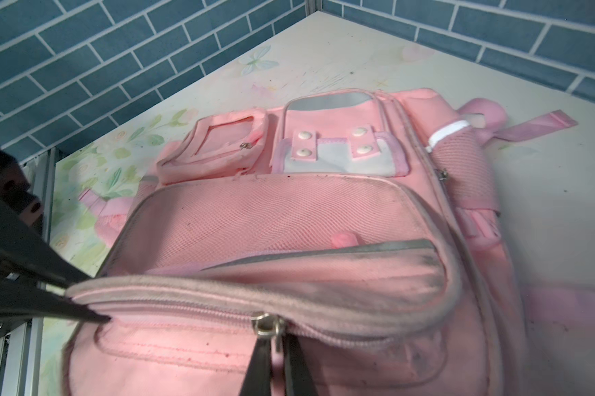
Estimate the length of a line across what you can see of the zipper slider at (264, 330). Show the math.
True size ≈ 1.1 cm
Edge pixels: (253, 329), (283, 334)
Size in the image = √((283 - 253)² + (334 - 329)²) = 30 px
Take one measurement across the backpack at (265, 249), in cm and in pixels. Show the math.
True size ≈ 29.3 cm
Edge pixels: (111, 250), (505, 248)
Size in the image = √((505 - 111)² + (250 - 248)²) = 394 px
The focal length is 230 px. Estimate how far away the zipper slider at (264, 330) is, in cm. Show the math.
Depth = focal length × true size / size in the image = 230 × 1.1 / 30 = 8.4 cm
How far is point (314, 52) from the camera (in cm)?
48.7
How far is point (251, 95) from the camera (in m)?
0.46
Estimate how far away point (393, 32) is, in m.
0.48
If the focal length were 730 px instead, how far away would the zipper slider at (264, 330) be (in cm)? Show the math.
Depth = focal length × true size / size in the image = 730 × 1.1 / 30 = 26.8 cm
